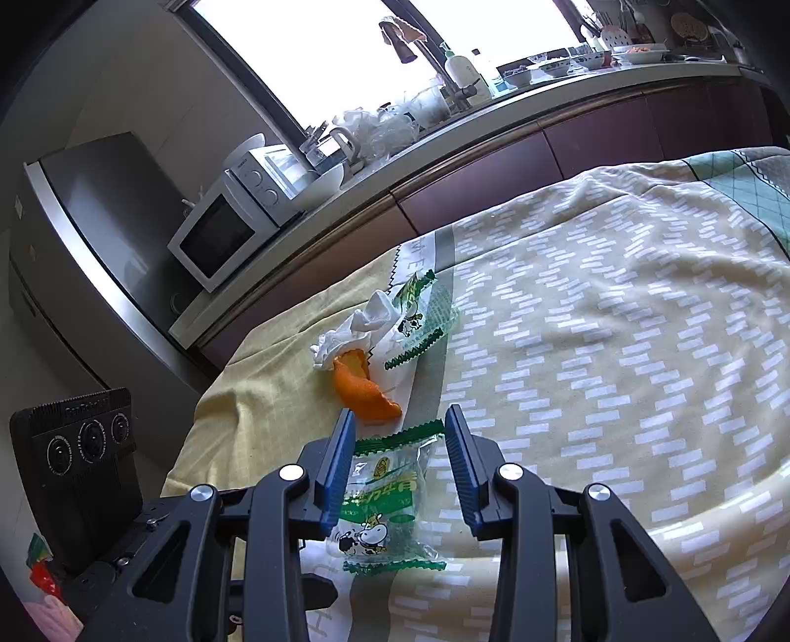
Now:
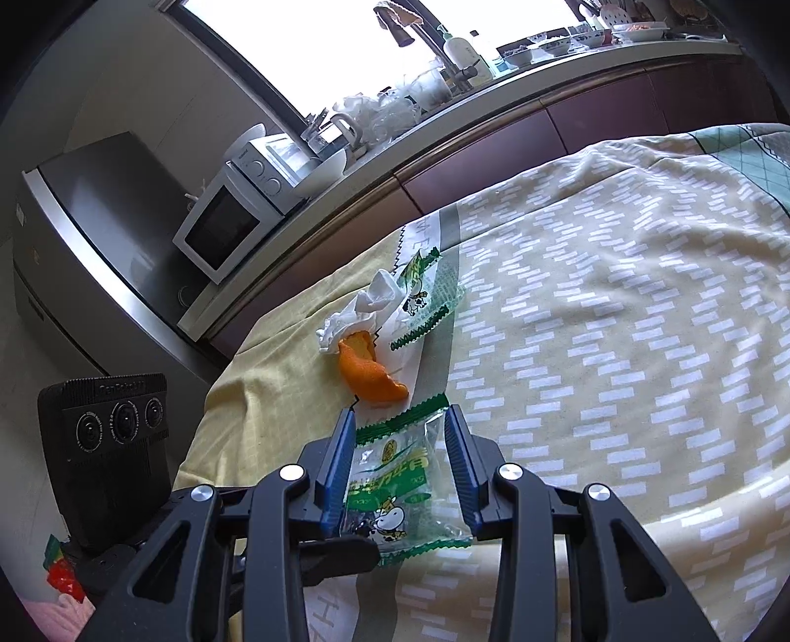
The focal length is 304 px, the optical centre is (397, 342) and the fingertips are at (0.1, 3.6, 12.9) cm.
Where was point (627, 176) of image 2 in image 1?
[621, 203]
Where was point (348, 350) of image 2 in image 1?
[343, 368]
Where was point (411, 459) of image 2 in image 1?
[400, 480]
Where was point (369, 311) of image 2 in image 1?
[364, 330]
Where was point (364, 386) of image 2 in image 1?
[358, 404]
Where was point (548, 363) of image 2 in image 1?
[538, 386]
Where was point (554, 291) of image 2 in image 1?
[545, 317]
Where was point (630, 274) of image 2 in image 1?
[619, 301]
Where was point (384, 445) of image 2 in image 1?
[377, 460]
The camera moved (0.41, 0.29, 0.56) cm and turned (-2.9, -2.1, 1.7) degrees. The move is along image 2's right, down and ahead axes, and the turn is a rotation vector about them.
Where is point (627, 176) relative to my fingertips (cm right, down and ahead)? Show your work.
Match in image 1: (621, 203)
Lens distortion: too large to triangulate
Depth ≈ 16.0 cm
Right of the camera ≈ 18.1 cm
Down from the camera ≈ -13.1 cm
Offset = (right, down, depth) - fingertips = (18.1, -13.1, 16.0) - (0.1, 3.6, 12.9) = (18.0, -16.7, 3.1) cm
If I closed now, would that point be between the fingertips? no
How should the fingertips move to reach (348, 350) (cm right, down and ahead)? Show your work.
Match in image 1: (343, 368)
Lens distortion: small
With the camera's turn undone = (343, 368) rotated by (2.9, 2.1, -1.7) degrees = (355, 354)
Shift in x = 355 - 348 = 7 px, too small to triangulate
Depth ≈ 20.7 cm
Right of the camera = (x - centre x) × depth / focal length = (348 - 397) × 20.7 / 304 = -3.3 cm
Down from the camera = (y - centre y) × depth / focal length = (350 - 342) × 20.7 / 304 = 0.5 cm
Offset = (right, down, depth) - fingertips = (-3.3, 0.5, 20.7) - (0.1, 3.6, 12.9) = (-3.4, -3.1, 7.8) cm
If I closed now, would that point be between the fingertips? no
